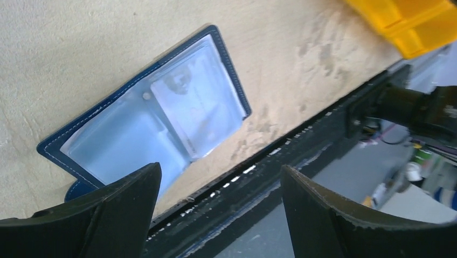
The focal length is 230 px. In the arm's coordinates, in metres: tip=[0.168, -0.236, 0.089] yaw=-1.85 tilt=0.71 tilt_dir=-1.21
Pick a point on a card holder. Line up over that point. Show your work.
Card holder: pixel (177, 110)
Spot straight below the gripper: (174, 128)
Offset right in the picture ≈ 0.004 m
Offset up in the picture ≈ 0.016 m
Picture right, in the arm's axes = (cos(yaw), sin(yaw)) = (cos(-1.85), sin(-1.85)) = (-0.276, -0.961)
Picture up, in the arm's axes = (-sin(yaw), cos(yaw)) = (0.961, -0.276)
Move = offset right · picture right + offset up · picture up = 0.004 · (-0.276, -0.961) + 0.016 · (0.961, -0.276) = (0.014, -0.008) m
New position = tip + move = (0.168, -0.236) + (0.014, -0.008) = (0.182, -0.244) m
Distance to move = √(0.014² + (-0.008)²) = 0.016 m
Lined up before the move (within 0.02 m)? 0.016 < 0.02, so yes
